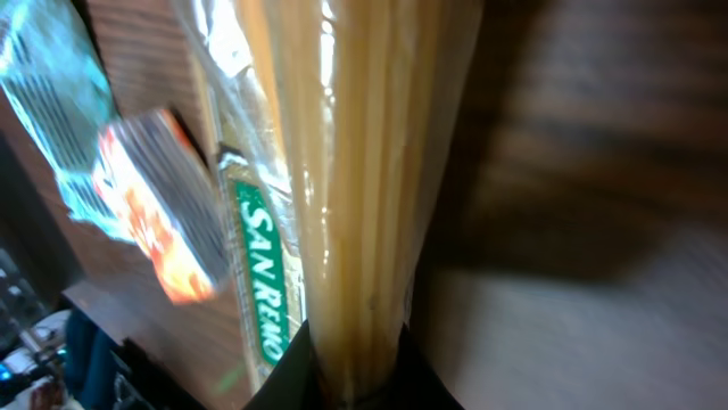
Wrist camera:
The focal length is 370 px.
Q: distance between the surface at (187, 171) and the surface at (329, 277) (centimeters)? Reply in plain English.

The distance separating the surface at (187, 171) and the surface at (329, 277) is roughly 10.0 cm.

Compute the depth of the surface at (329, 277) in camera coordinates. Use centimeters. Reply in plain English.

The surface at (329, 277) lies at roughly 6.8 cm from the camera.

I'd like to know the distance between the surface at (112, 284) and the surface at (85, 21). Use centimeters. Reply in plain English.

The distance separating the surface at (112, 284) and the surface at (85, 21) is roughly 28.0 cm.

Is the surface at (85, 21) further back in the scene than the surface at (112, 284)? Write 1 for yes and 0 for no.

0

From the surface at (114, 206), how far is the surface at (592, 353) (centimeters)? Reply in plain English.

Straight-line distance, the surface at (114, 206) to the surface at (592, 353): 18.3 cm.

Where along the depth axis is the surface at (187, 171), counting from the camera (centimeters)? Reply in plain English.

The surface at (187, 171) lies at roughly 14.3 cm from the camera.

